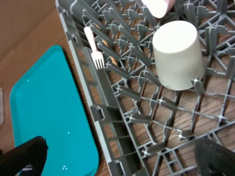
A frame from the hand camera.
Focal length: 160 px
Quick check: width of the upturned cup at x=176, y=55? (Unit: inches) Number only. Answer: 2.4
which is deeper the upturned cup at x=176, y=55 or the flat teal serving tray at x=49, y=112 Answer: flat teal serving tray
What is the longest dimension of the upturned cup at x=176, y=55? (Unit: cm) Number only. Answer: 10.2
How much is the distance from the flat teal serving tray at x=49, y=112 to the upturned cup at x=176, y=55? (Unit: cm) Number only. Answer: 41.2
